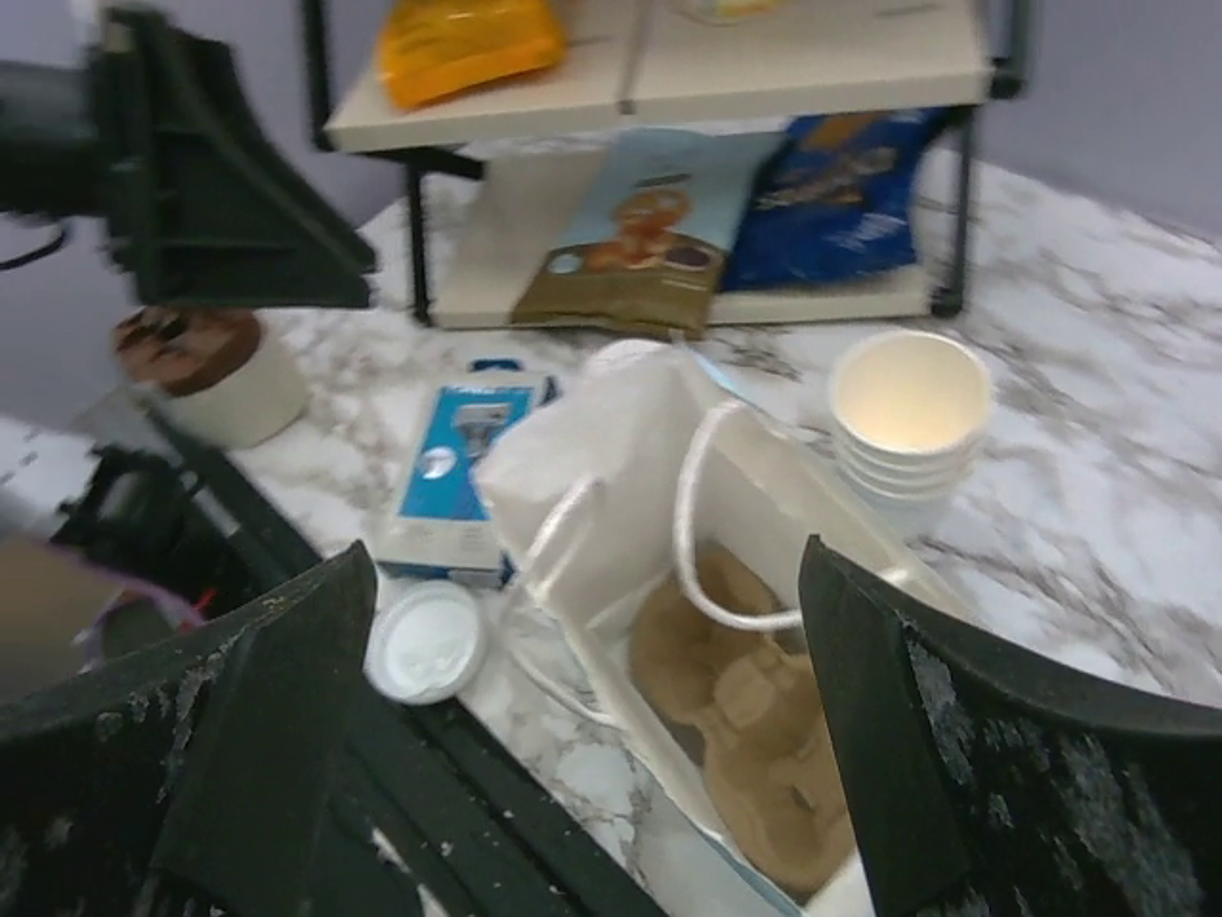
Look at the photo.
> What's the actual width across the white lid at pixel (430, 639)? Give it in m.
Roughly 0.095 m
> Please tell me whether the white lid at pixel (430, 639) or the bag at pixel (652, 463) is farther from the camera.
The white lid
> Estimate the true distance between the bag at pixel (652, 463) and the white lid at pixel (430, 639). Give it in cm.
Roughly 27.7 cm
